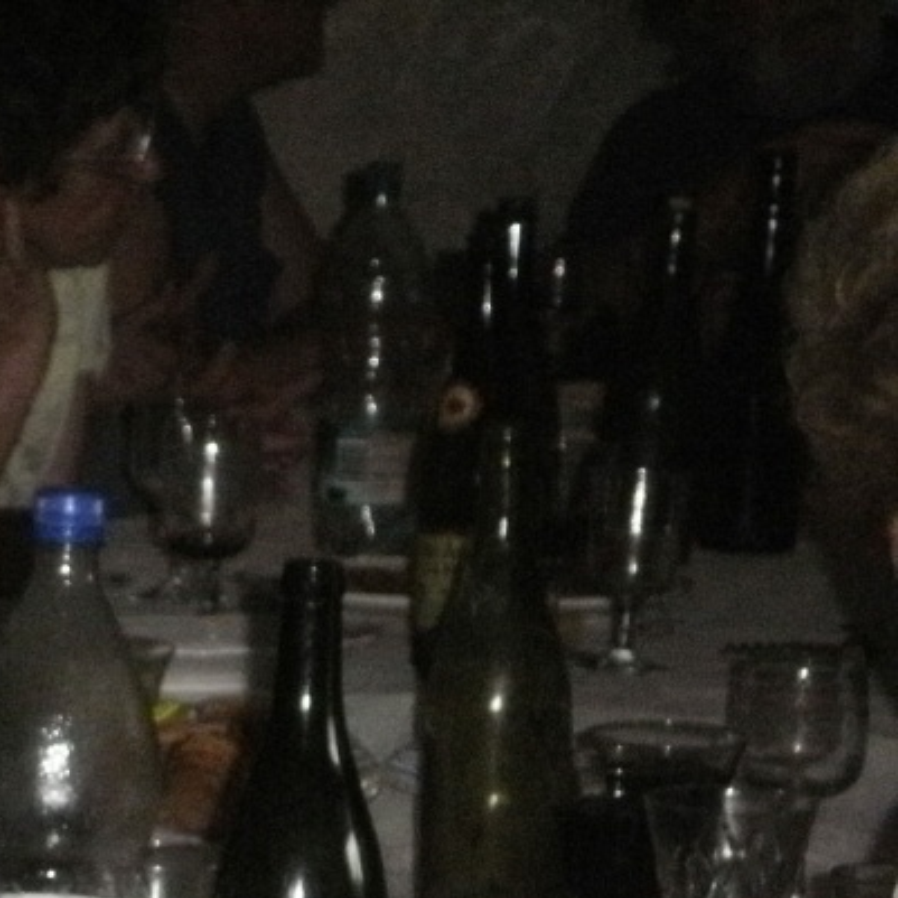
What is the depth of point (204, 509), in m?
4.074
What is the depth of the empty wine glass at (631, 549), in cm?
416.6
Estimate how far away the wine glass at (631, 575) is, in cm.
416.6
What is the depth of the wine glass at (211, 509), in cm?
411.0
